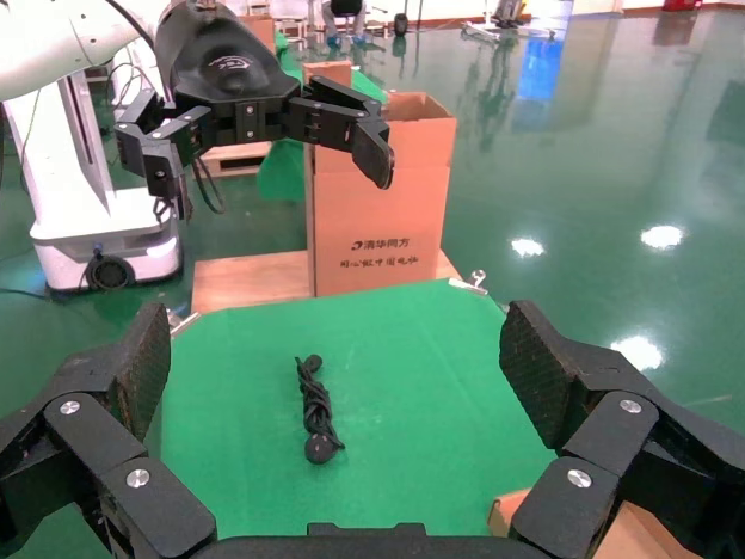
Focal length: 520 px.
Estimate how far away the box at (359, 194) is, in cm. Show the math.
Actual size ≈ 34.1 cm
Opposite edges: (307, 196), (447, 191)
Size in pixels = √((447 - 307)² + (196 - 191)²) = 140 px
Distance from the camera = focal length × actual size / size in pixels = 520 × 34.1 / 140 = 126.7 cm
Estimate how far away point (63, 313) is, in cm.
183.0
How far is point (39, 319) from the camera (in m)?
1.807
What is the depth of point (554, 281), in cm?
178.5
